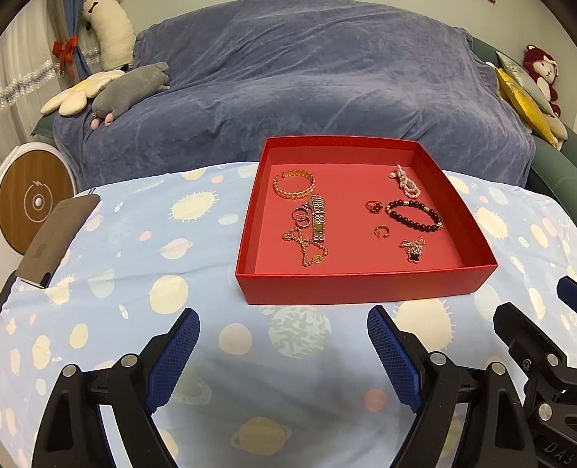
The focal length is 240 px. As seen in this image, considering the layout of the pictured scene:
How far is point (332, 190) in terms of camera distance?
31.5 centimetres

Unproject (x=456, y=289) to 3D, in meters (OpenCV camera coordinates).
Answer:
(0.164, 0.051, 0.187)

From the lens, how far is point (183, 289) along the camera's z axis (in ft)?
0.723

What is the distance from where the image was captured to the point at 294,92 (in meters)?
0.686

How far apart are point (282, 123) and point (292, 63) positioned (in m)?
0.441

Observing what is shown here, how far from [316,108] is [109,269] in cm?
69.7

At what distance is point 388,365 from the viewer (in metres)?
0.081

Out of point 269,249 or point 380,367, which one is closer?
point 380,367

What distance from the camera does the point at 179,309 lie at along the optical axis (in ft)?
0.673

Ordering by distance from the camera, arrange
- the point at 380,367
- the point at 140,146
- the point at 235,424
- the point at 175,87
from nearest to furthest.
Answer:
the point at 235,424 → the point at 380,367 → the point at 140,146 → the point at 175,87

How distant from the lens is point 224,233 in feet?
0.884

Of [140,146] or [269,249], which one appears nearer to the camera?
[269,249]

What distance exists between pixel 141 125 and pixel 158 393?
94.2cm

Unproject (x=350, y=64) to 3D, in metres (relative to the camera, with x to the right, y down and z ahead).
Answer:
(0.279, -0.766, 0.848)

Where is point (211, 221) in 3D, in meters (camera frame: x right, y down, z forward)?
(-0.096, -0.017, 0.286)

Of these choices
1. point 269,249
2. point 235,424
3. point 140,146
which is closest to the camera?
point 235,424

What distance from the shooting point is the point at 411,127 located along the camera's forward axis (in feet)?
2.210

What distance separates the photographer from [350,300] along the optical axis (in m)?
0.197

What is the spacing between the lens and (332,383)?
0.518 ft

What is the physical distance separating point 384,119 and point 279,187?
0.567 m

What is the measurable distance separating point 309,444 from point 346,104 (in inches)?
31.64

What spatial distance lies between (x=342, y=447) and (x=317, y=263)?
0.174 meters

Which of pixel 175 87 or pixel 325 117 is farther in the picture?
pixel 175 87
